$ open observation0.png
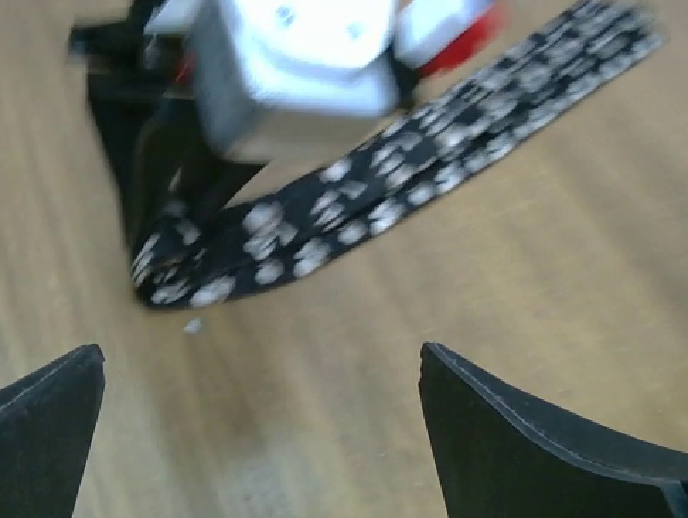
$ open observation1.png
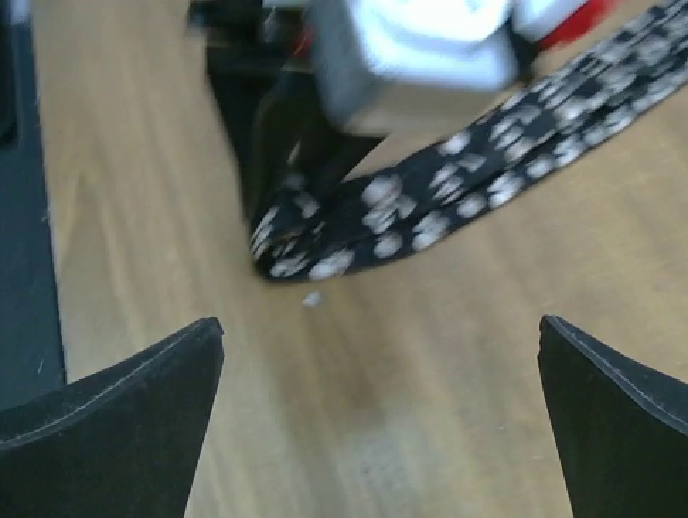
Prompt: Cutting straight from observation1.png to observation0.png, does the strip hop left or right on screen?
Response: Left

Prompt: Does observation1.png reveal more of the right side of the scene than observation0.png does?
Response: No

